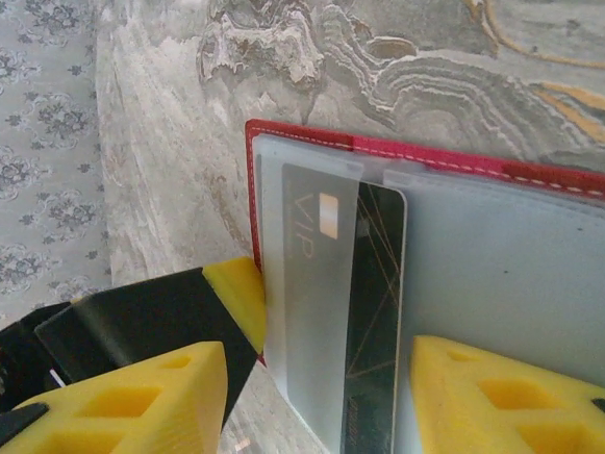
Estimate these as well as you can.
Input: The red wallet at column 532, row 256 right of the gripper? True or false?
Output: true
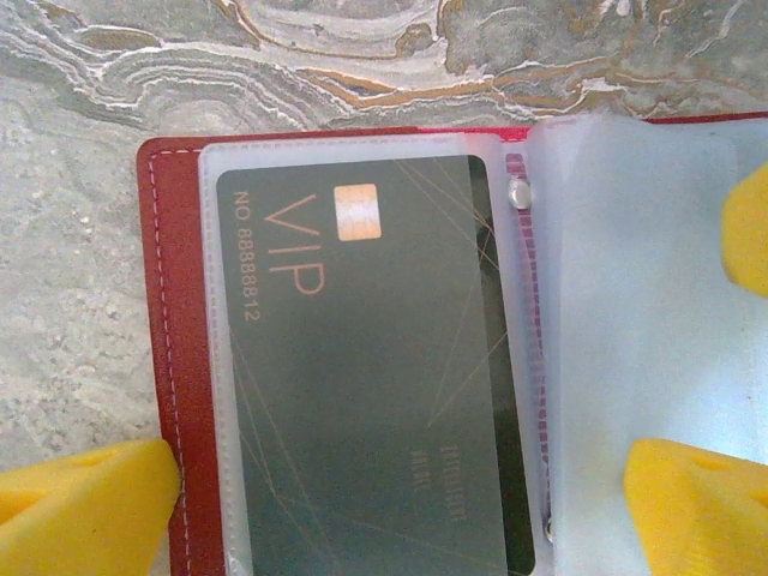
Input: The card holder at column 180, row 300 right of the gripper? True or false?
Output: false
